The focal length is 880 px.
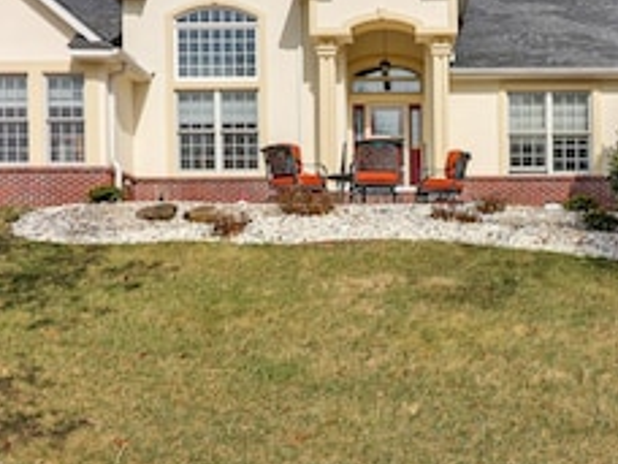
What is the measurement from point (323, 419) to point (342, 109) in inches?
570

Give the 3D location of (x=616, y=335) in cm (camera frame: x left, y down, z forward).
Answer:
(-361, 120, 991)

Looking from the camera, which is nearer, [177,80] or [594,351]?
[594,351]

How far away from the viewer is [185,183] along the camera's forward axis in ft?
74.5

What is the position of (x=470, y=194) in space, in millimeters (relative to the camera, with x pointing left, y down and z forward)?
(-4066, -936, 21725)

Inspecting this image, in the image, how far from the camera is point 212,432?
812 centimetres

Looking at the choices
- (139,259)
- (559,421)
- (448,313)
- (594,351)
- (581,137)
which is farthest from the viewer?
(581,137)

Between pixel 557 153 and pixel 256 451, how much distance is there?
52.3 ft

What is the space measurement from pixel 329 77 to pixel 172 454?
15.0 m

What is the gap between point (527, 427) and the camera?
7.67 meters

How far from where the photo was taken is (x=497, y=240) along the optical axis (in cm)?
1460

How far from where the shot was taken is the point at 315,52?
22.0m

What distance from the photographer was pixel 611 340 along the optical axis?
974 centimetres

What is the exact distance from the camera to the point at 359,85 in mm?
23628

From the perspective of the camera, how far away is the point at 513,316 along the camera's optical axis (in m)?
10.8

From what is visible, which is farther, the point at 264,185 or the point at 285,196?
the point at 264,185

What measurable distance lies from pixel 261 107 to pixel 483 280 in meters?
11.4

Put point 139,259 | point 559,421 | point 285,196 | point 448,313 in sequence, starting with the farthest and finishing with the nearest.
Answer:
point 285,196 > point 139,259 > point 448,313 > point 559,421

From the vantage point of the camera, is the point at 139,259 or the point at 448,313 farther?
the point at 139,259

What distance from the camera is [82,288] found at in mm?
13168

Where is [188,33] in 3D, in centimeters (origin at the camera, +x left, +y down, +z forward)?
(292, -494, 2301)

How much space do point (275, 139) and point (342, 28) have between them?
322cm

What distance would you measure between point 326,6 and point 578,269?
1116 centimetres
